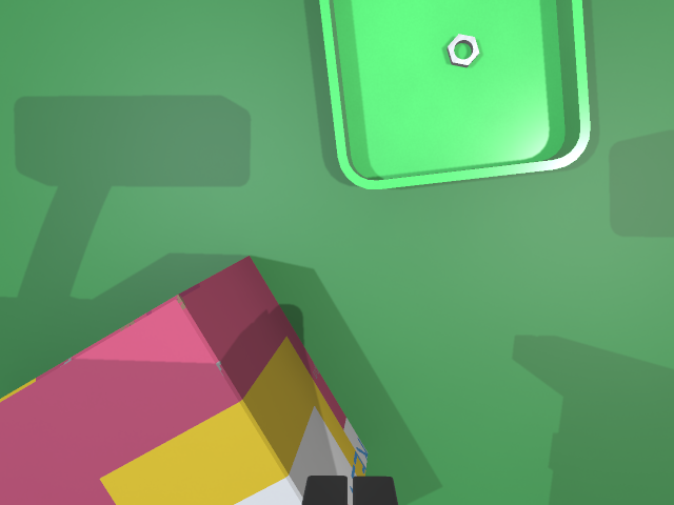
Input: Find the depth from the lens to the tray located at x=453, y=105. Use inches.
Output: About 8.4in from the camera.
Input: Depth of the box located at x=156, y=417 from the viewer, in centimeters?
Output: It's 16.1cm away.
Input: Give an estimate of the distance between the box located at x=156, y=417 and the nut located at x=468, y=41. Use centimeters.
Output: ~15.6cm
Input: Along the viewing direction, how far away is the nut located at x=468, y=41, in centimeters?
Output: 20.6cm or so.
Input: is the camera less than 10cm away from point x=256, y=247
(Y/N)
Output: N
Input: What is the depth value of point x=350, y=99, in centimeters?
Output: Depth: 21.7cm.
